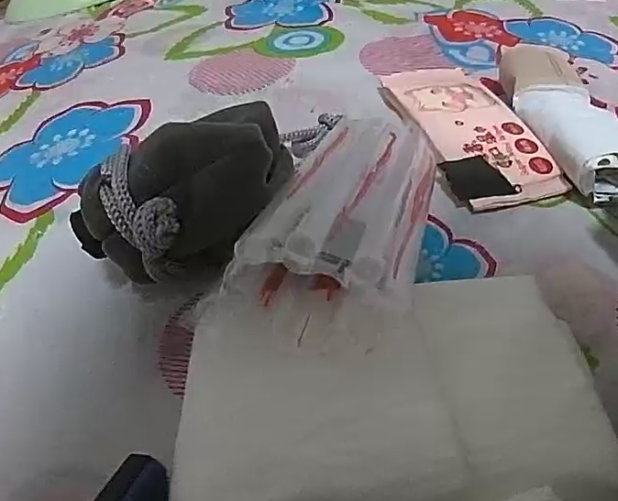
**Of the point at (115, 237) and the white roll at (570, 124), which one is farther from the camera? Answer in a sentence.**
Comparing the point at (115, 237) and the white roll at (570, 124), the more distant object is the white roll at (570, 124).

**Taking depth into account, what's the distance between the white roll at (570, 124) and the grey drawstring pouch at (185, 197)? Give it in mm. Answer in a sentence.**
Taking depth into account, the white roll at (570, 124) and the grey drawstring pouch at (185, 197) are 136 mm apart.

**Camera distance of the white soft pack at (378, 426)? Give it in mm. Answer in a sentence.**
From where the picture was taken, the white soft pack at (378, 426) is about 96 mm away.

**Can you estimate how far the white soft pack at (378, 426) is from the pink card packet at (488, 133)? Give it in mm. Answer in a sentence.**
distance from the pink card packet at (488, 133) to the white soft pack at (378, 426) is roughly 133 mm

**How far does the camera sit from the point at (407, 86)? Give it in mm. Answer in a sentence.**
From the viewpoint of this photo, the point at (407, 86) is 226 mm away.

